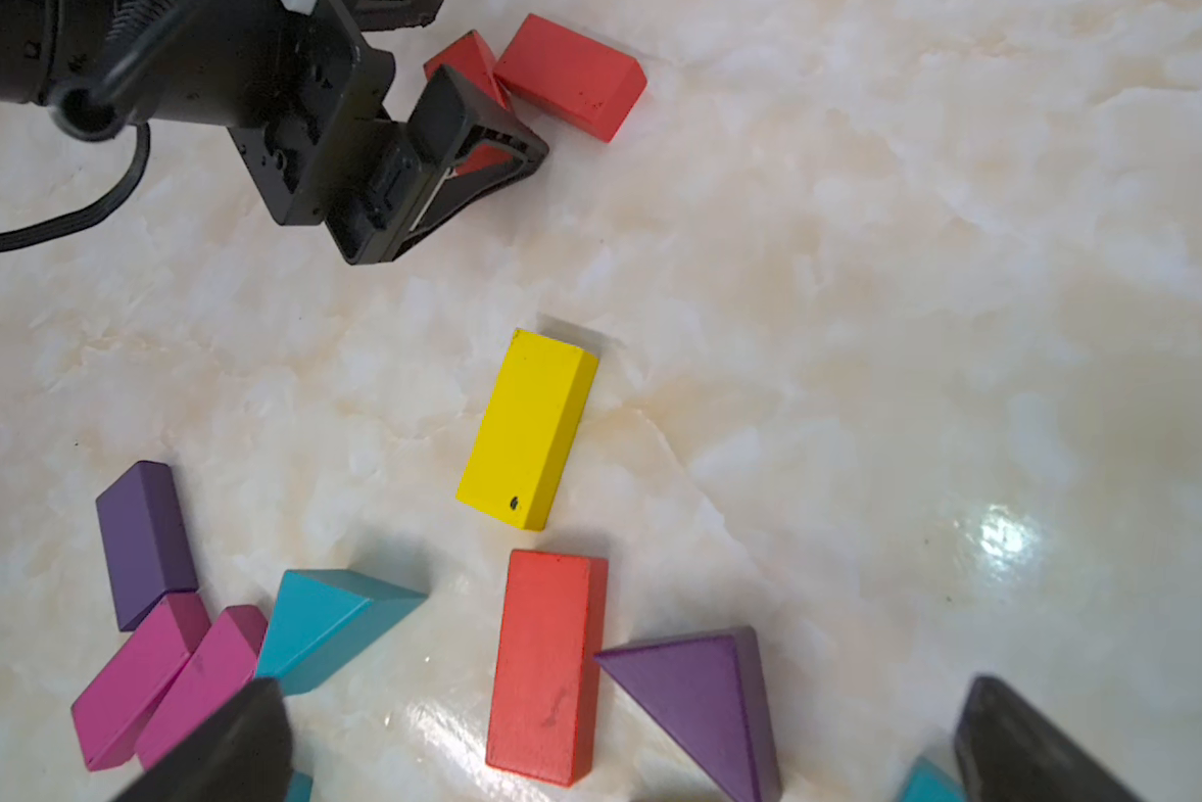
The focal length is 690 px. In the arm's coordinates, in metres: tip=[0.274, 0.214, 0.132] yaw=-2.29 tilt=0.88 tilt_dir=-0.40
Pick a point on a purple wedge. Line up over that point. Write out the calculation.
Purple wedge: pixel (708, 708)
Where the gripper would land: (761, 672)
Error right in the picture ≈ -0.012 m
Error up in the picture ≈ -0.008 m
Picture right, in the arm's axes = (cos(yaw), sin(yaw)) = (cos(-2.29), sin(-2.29)) = (-0.659, -0.752)
Picture up, in the arm's axes = (-sin(yaw), cos(yaw)) = (0.752, -0.659)
Move = error right * picture right + error up * picture up = -0.012 * (-0.659, -0.752) + (-0.008) * (0.752, -0.659) = (0.002, 0.014) m
New position = tip + move = (0.274, 0.214) + (0.002, 0.014) = (0.276, 0.228) m
Length of the move = sqrt(0.002^2 + 0.014^2) = 0.014 m
Lined up before moving (within 0.02 m)? 0.014 < 0.02, so yes
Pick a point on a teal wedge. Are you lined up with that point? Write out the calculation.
Teal wedge: pixel (331, 624)
Where the gripper would land: (761, 672)
Error right in the picture ≈ -0.141 m
Error up in the picture ≈ 0.009 m
Picture right, in the arm's axes = (cos(yaw), sin(yaw)) = (cos(-2.29), sin(-2.29)) = (-0.659, -0.752)
Picture up, in the arm's axes = (-sin(yaw), cos(yaw)) = (0.752, -0.659)
Move = error right * picture right + error up * picture up = -0.141 * (-0.659, -0.752) + 0.009 * (0.752, -0.659) = (0.100, 0.100) m
New position = tip + move = (0.274, 0.214) + (0.100, 0.100) = (0.374, 0.314) m
Length of the move = sqrt(0.100^2 + 0.100^2) = 0.141 m
Lined up (within 0.02 m)? 0.141 >= 0.02, so no
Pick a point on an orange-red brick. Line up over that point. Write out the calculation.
Orange-red brick: pixel (549, 666)
Where the gripper would land: (761, 672)
Error right in the picture ≈ -0.065 m
Error up in the picture ≈ -0.001 m
Picture right, in the arm's axes = (cos(yaw), sin(yaw)) = (cos(-2.29), sin(-2.29)) = (-0.659, -0.752)
Picture up, in the arm's axes = (-sin(yaw), cos(yaw)) = (0.752, -0.659)
Move = error right * picture right + error up * picture up = -0.065 * (-0.659, -0.752) + (-0.001) * (0.752, -0.659) = (0.042, 0.050) m
New position = tip + move = (0.274, 0.214) + (0.042, 0.050) = (0.316, 0.264) m
Length of the move = sqrt(0.042^2 + 0.050^2) = 0.065 m
Lined up before moving (within 0.02 m)? 0.065 >= 0.02, so no
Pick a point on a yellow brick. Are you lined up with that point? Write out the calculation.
Yellow brick: pixel (528, 427)
Where the gripper would land: (761, 672)
Error right in the picture ≈ -0.075 m
Error up in the picture ≈ 0.069 m
Picture right, in the arm's axes = (cos(yaw), sin(yaw)) = (cos(-2.29), sin(-2.29)) = (-0.659, -0.752)
Picture up, in the arm's axes = (-sin(yaw), cos(yaw)) = (0.752, -0.659)
Move = error right * picture right + error up * picture up = -0.075 * (-0.659, -0.752) + 0.069 * (0.752, -0.659) = (0.101, 0.011) m
New position = tip + move = (0.274, 0.214) + (0.101, 0.011) = (0.375, 0.225) m
Length of the move = sqrt(0.101^2 + 0.011^2) = 0.102 m
Lined up (within 0.02 m)? 0.102 >= 0.02, so no
